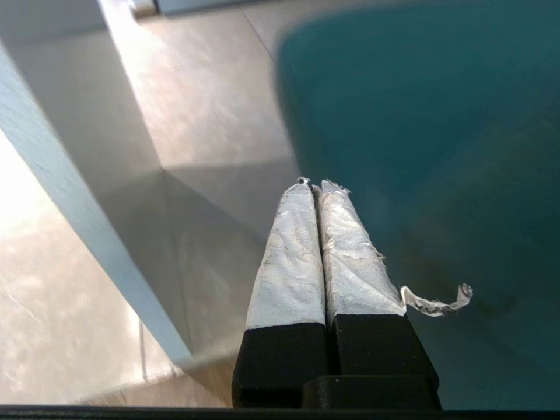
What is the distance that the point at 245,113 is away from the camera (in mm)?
1345

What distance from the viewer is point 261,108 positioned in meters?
1.368

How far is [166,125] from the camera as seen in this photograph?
1297mm

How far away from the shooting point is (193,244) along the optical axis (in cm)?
94.9

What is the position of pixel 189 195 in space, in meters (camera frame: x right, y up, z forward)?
(-0.253, 0.042, 1.067)

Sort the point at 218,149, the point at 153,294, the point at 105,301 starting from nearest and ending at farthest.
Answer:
the point at 153,294, the point at 105,301, the point at 218,149

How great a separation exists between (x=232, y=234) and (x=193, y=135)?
0.455m

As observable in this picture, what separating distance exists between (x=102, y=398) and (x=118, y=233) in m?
0.422

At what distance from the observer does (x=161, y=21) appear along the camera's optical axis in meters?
1.741

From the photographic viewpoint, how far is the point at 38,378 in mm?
723

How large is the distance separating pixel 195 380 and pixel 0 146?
103.2 centimetres

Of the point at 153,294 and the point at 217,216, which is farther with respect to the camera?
the point at 217,216

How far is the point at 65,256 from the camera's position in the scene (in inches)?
36.33

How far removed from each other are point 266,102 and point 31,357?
3.401 ft

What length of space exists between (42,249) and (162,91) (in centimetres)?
75.4

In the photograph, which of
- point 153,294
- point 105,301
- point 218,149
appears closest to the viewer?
point 153,294

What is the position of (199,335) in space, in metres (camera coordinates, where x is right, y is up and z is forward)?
(-0.166, -0.261, 0.785)

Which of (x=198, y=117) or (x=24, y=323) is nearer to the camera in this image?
(x=24, y=323)

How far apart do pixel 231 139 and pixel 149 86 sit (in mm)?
475

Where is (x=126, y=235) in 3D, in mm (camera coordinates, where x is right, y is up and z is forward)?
(-203, -35, 504)

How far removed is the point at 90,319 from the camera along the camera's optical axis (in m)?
0.808

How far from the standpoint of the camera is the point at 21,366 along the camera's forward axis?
738mm
